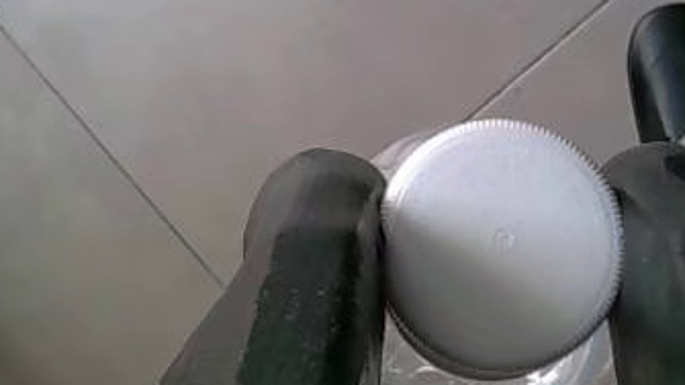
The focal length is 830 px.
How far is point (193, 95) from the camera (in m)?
0.66
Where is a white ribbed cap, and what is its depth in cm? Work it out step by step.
Position in the image: (499, 216)
Edges: (501, 121), (501, 375)
Apparent span = 375 - 121 = 254 px
Real span ≈ 2.8 cm
Depth = focal length * real span / apparent span = 830 * 2.8 / 254 = 9.1 cm
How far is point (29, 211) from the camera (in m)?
0.72
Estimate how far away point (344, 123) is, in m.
0.64
